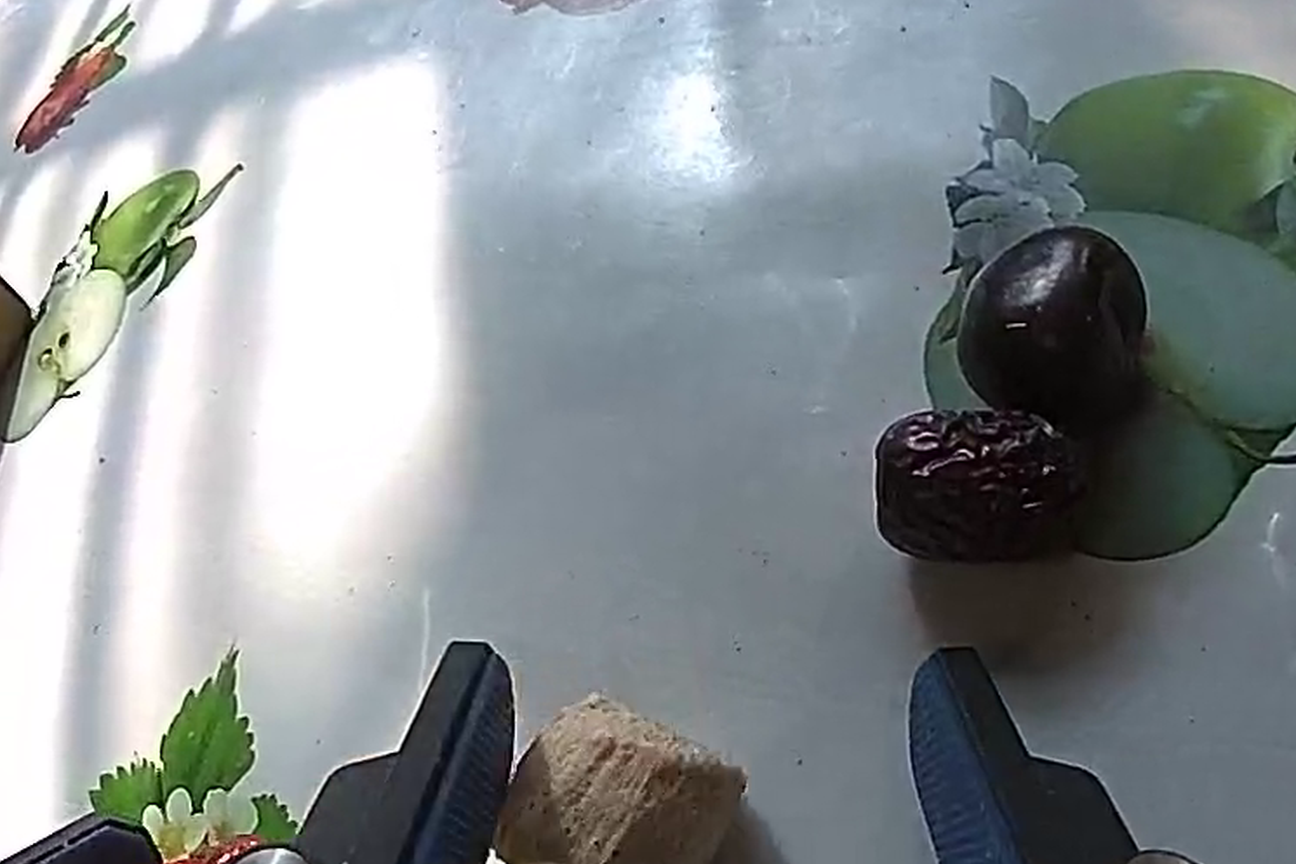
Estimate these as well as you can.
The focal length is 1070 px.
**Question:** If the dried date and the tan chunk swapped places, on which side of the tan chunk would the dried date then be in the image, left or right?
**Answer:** Left

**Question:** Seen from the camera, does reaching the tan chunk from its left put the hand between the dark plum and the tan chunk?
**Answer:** No

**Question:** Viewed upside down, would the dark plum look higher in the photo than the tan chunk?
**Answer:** No

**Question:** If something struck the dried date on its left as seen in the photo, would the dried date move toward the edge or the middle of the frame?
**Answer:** The edge

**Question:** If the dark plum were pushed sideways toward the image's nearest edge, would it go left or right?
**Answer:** Right

